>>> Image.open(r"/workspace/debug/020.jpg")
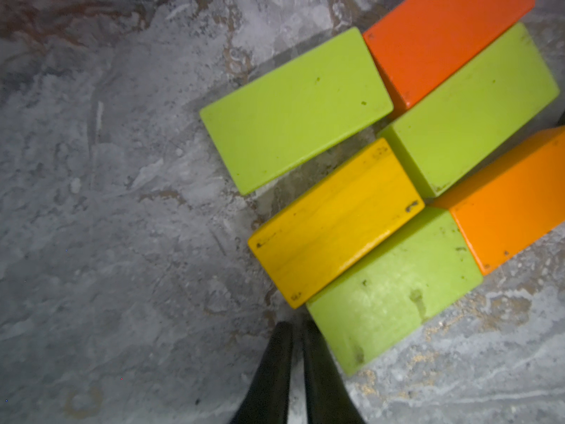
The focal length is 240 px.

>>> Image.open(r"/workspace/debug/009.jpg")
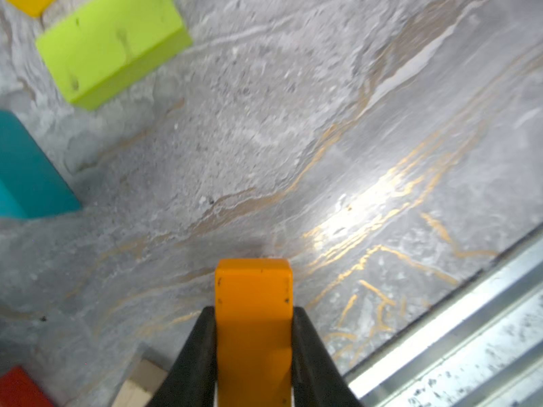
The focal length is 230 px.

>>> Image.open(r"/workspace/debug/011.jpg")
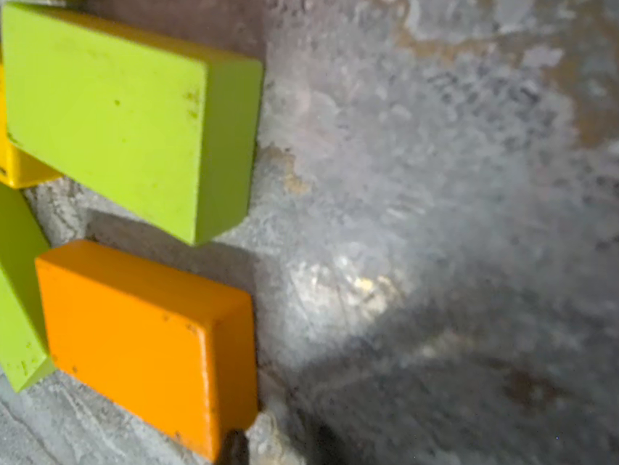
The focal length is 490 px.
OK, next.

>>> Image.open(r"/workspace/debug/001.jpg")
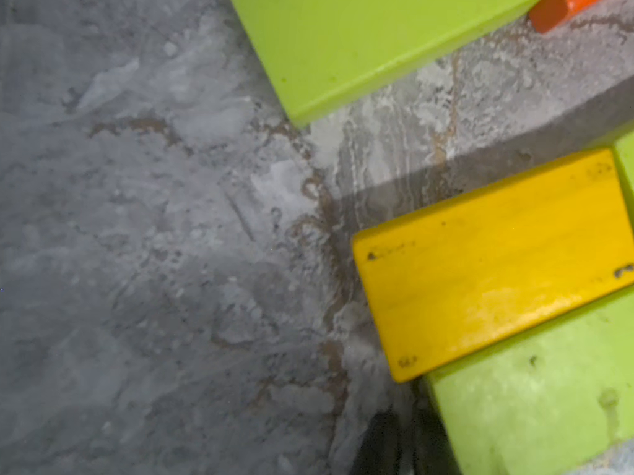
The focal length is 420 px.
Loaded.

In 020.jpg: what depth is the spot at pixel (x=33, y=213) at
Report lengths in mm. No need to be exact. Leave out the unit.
90
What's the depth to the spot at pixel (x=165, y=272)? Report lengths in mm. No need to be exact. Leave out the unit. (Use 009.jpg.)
117
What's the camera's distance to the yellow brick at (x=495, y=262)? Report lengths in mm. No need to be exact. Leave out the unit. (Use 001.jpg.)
74
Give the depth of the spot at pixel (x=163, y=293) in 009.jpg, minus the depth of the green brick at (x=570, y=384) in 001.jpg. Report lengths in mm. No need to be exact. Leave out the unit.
44
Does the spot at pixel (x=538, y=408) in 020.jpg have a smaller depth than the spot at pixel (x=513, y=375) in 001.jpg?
no
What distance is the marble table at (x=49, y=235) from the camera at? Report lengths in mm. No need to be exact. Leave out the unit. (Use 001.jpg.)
92
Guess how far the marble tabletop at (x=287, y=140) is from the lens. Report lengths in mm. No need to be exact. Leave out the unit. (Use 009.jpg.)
111
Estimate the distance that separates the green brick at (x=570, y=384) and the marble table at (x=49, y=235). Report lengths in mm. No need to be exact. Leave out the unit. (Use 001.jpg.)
103
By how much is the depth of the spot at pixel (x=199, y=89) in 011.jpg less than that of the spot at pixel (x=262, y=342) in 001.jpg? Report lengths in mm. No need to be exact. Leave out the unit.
21
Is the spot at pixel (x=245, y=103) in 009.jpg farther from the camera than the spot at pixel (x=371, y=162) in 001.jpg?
yes
